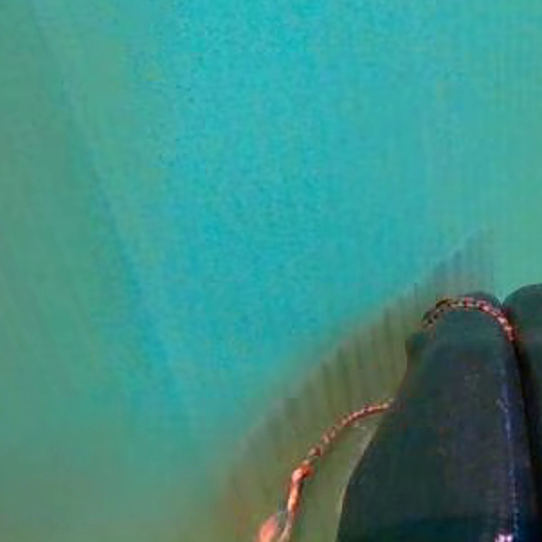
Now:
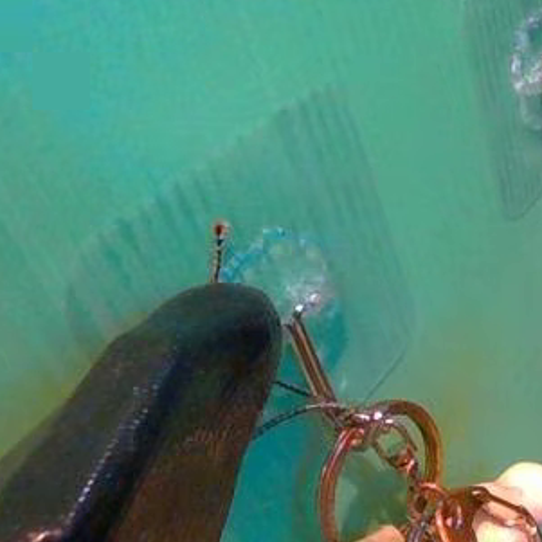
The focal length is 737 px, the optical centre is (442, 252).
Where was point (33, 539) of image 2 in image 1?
on the gripper
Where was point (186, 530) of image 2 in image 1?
on the gripper
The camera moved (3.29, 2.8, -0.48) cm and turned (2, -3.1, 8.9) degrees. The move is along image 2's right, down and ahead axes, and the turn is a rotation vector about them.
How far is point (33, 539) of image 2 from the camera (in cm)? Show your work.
In image 1: it moves with the camera, so can't triangulate
Estimated depth ≈ 5.7 cm
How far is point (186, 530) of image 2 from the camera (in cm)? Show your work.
In image 1: it moves with the camera, so can't triangulate
Estimated depth ≈ 7.5 cm
